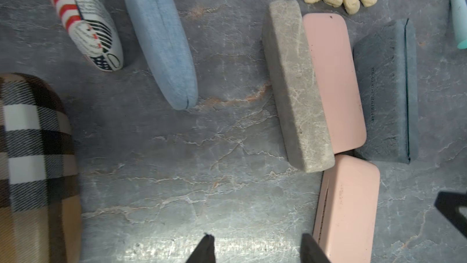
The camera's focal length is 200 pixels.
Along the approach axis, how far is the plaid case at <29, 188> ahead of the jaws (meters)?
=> About 0.037 m, forward only.
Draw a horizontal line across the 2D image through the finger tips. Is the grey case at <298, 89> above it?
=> Yes.
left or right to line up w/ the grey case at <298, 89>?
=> From what I can see, right.
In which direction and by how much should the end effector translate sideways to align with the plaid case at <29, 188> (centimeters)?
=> It's 14.6 cm left.
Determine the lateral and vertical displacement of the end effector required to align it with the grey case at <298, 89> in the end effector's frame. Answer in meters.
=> It's 0.043 m right and 0.040 m up.
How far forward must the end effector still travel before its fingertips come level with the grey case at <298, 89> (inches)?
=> 4.7 in from the fingertips.
